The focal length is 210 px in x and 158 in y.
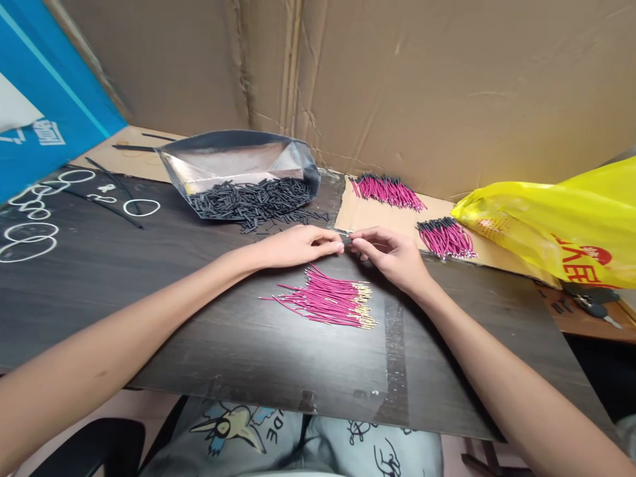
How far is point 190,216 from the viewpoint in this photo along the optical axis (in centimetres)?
34.5

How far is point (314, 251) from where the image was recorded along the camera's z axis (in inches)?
10.53

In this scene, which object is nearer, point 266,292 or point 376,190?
point 266,292

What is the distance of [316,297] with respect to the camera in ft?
0.90

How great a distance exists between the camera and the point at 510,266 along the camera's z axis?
0.36 metres

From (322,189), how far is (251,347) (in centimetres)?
37.1

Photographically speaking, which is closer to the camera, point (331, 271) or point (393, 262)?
point (393, 262)

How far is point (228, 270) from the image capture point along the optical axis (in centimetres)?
22.1

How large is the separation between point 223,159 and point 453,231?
422 mm

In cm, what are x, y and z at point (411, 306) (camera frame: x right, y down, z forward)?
(13.4, 12.8, 29.5)

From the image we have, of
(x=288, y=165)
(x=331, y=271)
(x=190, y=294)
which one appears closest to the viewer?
(x=190, y=294)

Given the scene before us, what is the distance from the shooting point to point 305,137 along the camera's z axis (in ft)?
1.42

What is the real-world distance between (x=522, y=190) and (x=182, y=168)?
1.815ft

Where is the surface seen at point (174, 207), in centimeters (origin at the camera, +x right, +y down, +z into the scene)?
(-23.4, -6.7, 35.2)

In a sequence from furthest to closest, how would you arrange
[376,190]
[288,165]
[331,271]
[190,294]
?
[376,190], [288,165], [331,271], [190,294]

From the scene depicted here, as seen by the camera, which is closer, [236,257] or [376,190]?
[236,257]

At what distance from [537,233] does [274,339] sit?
0.48 m

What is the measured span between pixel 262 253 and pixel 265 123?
0.38m

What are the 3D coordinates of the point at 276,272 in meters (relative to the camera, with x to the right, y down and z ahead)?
(-0.059, 0.064, 0.305)

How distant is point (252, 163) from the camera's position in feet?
1.19

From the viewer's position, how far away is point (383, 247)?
12.94 inches

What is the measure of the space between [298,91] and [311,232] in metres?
0.34

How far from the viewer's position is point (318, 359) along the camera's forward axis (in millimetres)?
233
